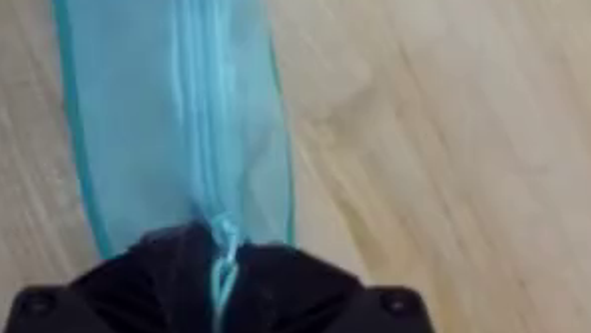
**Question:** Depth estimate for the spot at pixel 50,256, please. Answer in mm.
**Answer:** Its depth is about 294mm.

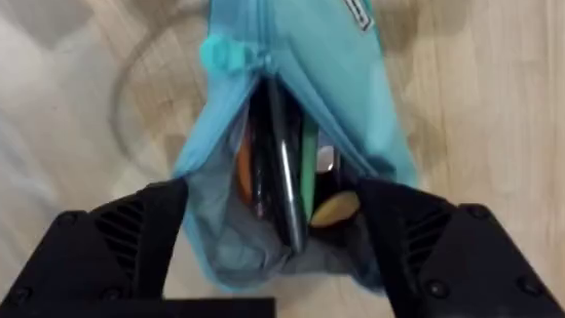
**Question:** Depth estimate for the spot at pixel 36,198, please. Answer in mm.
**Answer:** Its depth is about 287mm.

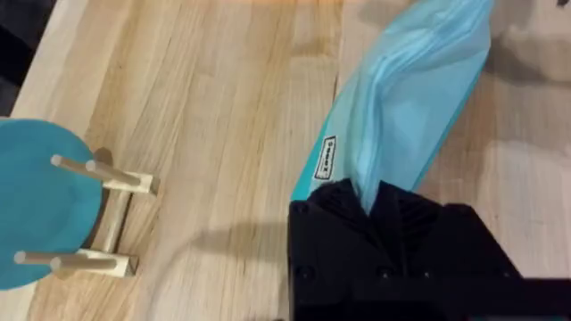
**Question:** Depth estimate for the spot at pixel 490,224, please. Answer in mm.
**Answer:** Its depth is about 249mm.

